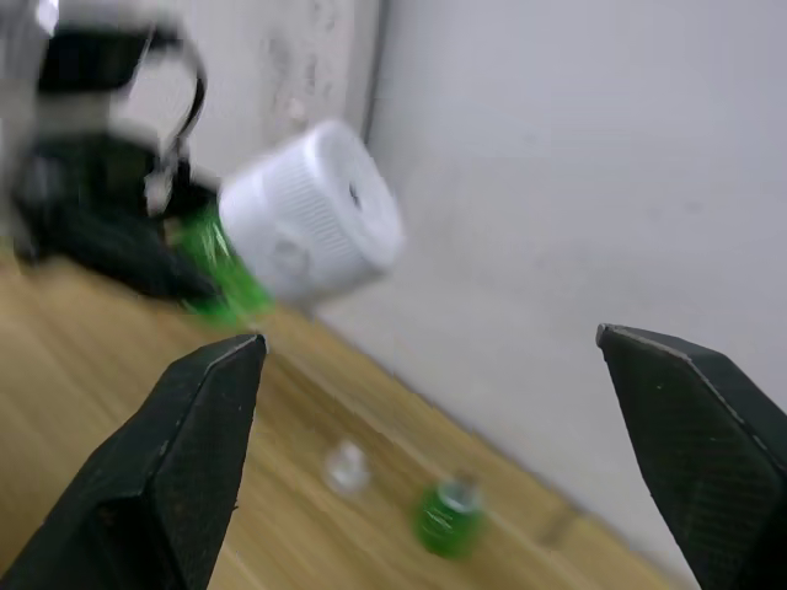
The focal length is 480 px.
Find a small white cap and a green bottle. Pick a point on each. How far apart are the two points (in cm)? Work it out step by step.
Small white cap: at (310, 218), depth ≈ 15.2 cm
Green bottle: at (449, 516), depth ≈ 31.4 cm
Difference in the image plane ≈ 18.2 cm
Depth difference = 31.4 - 15.2 = 16.2 cm
Straight-line distance = √(difference in the image plane² + depth difference²) = √(18.2² + 16.2²) = 24.4 cm
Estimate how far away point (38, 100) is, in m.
0.172
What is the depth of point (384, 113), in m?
0.346
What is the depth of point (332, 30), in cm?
31.1
